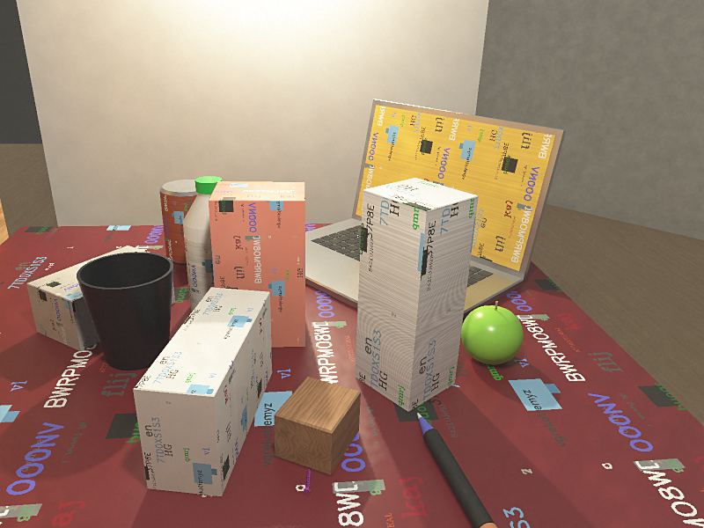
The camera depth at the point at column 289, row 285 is 60 cm.
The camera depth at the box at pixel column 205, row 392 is 40 cm.
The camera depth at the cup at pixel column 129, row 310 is 54 cm.
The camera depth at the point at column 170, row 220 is 80 cm.
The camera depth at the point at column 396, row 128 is 92 cm.
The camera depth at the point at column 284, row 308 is 61 cm.
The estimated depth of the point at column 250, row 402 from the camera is 50 cm.
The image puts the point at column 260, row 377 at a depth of 53 cm.
